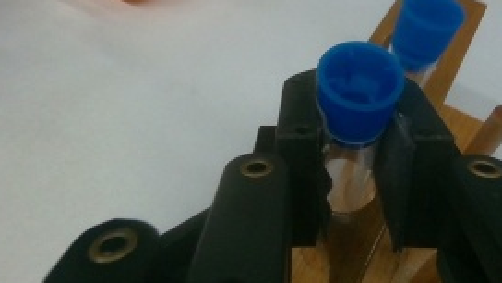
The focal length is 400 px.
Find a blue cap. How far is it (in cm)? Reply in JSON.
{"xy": [430, 17], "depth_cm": 10.3}
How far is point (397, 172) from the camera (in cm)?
8.0
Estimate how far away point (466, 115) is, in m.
0.217
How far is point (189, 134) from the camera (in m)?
0.222
